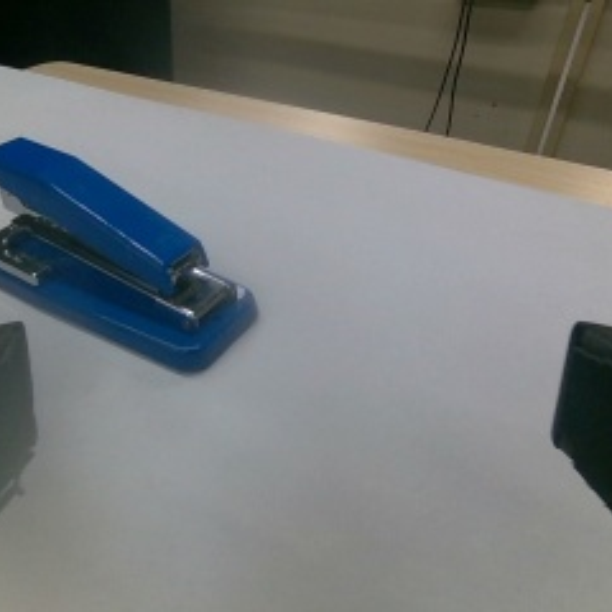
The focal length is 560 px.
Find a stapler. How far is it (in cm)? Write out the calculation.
Location: (90, 256)
Endpoints: (75, 322), (137, 199)
Span in pixels = √((137 - 75)² + (322 - 199)²) = 138 px
Physical span ≈ 5.8 cm
Distance from the camera = focal length · physical span / span in pixels = 560 · 5.8 / 138 = 23.5 cm
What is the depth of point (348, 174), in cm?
34.1
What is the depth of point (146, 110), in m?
0.44
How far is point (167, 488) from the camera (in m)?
0.17
